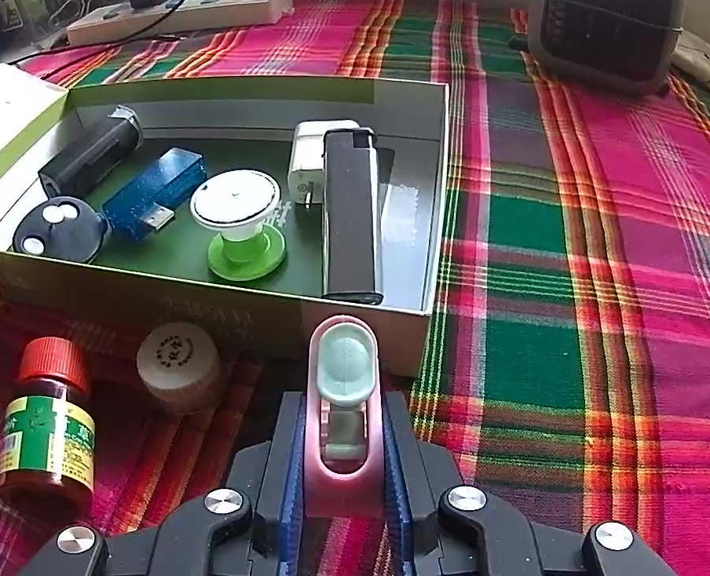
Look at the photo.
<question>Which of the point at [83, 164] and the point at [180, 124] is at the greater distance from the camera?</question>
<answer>The point at [180, 124] is the more distant one.</answer>
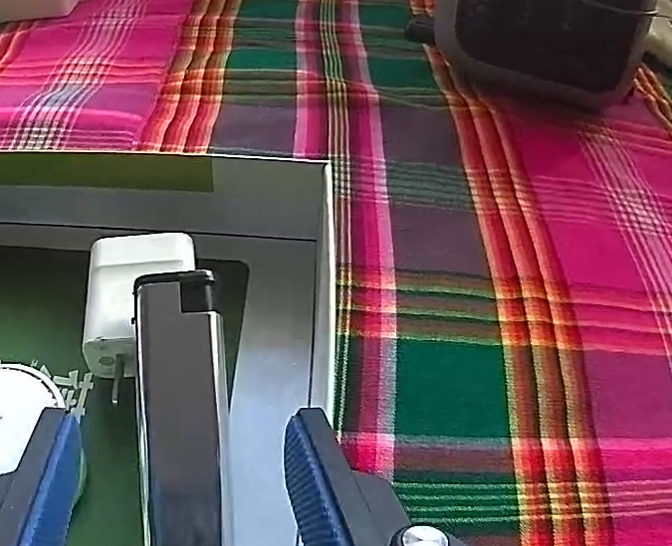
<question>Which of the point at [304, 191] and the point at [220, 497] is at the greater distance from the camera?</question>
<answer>The point at [304, 191] is the more distant one.</answer>
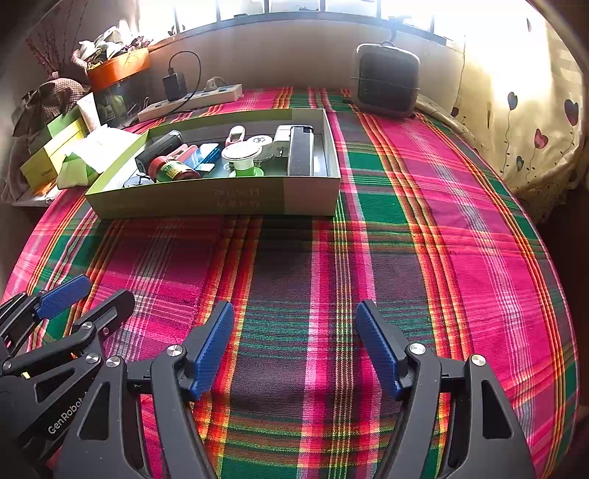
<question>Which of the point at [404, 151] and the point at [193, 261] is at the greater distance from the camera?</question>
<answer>The point at [404, 151] is the more distant one.</answer>
